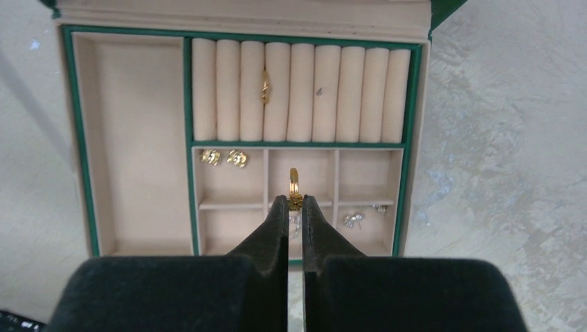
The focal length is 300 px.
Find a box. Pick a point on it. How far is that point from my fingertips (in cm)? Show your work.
Where the fingertips would meet: at (295, 201), depth: about 15.0 cm
Box: at (164, 105), depth: about 20.0 cm
Forward = object depth - fingertip depth = 20.0 - 15.0 = 5.0 cm
Right of the fingertips: about -8.8 cm
Down from the fingertips: about -5.9 cm
Total distance = sqrt(forward^2 + right^2 + down^2) = sqrt(5.0^2 + (-8.8)^2 + (-5.9)^2) = 11.7 cm
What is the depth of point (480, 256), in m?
0.31
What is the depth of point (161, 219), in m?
0.22
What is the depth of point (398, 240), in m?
0.23
